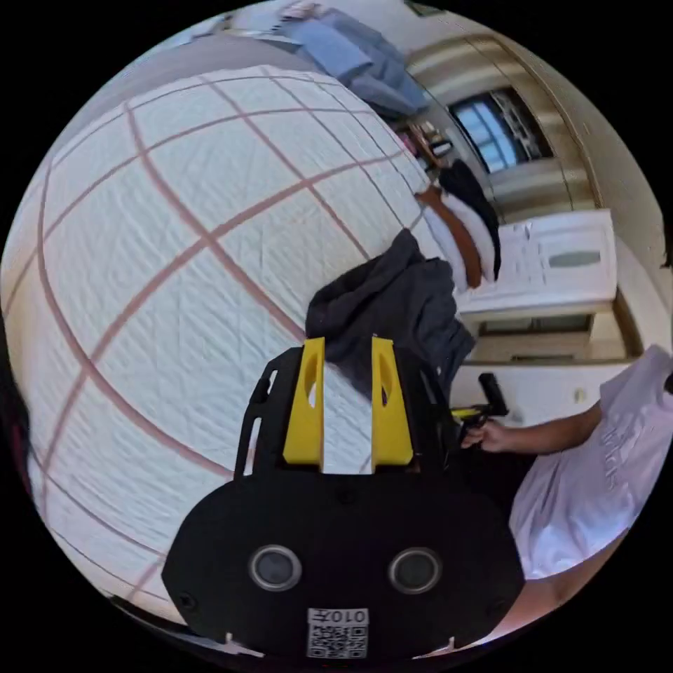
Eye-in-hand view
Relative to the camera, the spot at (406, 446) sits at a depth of 2.5 inches.
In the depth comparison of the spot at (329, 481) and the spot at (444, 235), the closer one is the spot at (329, 481).
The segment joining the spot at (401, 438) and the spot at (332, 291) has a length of 6.5 inches.
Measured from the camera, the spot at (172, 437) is 4.2 inches away.
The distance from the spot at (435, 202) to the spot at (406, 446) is 21.1 inches.
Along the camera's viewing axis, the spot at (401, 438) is 2.6 inches out.
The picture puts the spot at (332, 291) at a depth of 8.0 inches.
